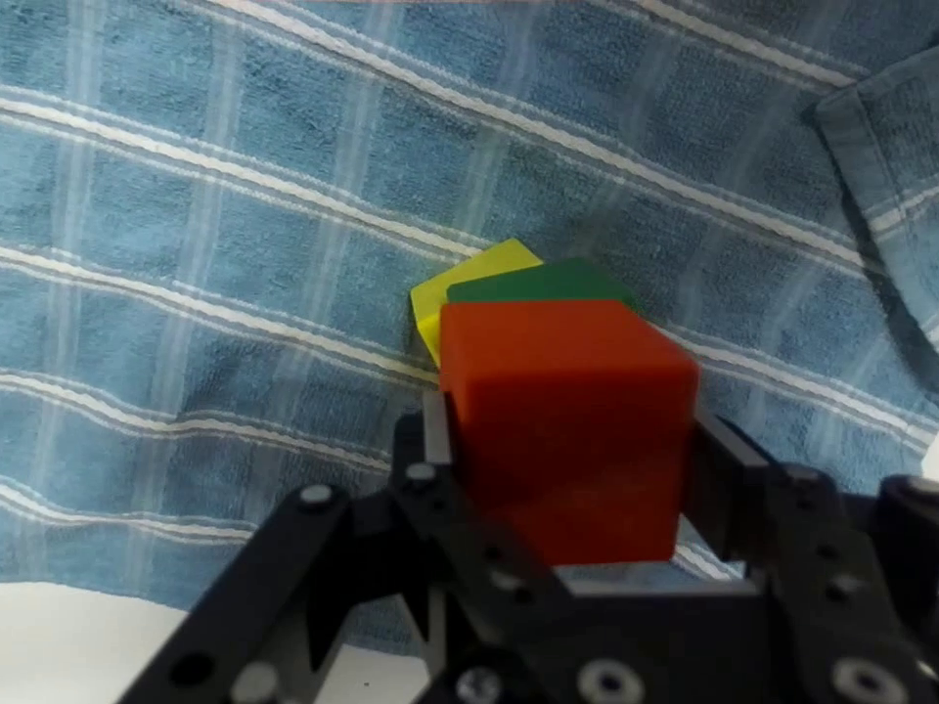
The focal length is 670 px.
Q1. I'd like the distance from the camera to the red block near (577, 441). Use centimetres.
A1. About 14.2 cm

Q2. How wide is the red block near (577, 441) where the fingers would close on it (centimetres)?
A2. About 5.0 cm

